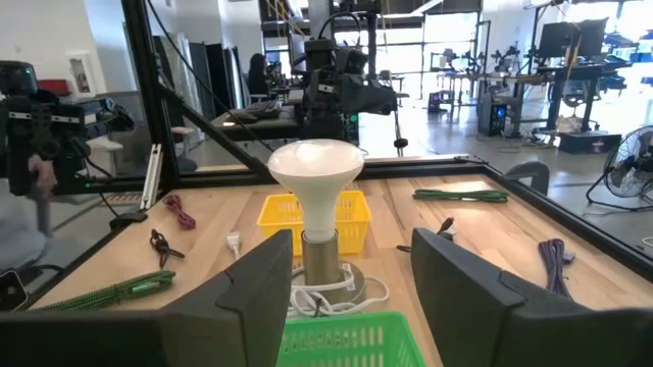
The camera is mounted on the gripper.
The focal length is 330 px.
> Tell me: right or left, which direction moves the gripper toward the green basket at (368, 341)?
right
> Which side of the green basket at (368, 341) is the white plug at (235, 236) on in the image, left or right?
left
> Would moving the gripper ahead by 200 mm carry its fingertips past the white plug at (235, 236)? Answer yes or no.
no
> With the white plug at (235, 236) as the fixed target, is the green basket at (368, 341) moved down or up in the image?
up
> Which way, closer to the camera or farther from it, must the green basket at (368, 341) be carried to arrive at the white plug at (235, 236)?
farther
